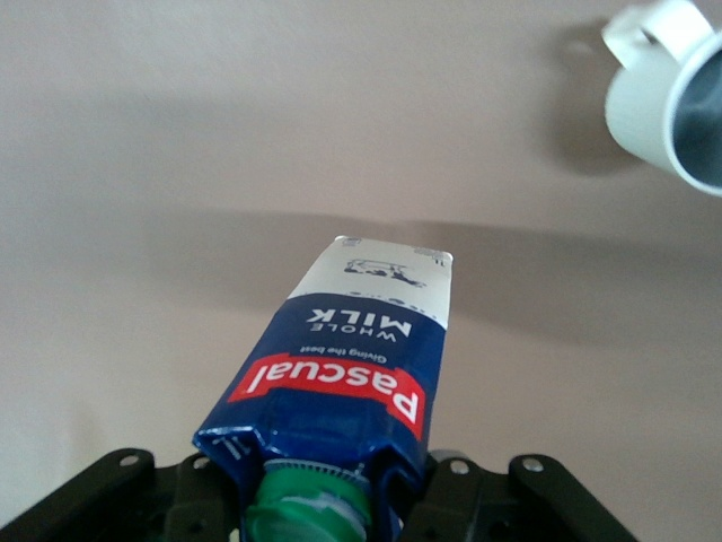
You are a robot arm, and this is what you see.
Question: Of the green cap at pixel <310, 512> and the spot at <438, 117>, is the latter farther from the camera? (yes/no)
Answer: Yes.

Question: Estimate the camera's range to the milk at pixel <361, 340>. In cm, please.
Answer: 13.2

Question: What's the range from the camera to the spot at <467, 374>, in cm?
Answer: 40.9

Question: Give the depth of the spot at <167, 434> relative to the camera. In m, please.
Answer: 0.510

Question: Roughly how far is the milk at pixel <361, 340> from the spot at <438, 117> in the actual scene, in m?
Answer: 0.236

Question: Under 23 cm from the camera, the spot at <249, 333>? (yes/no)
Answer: No.

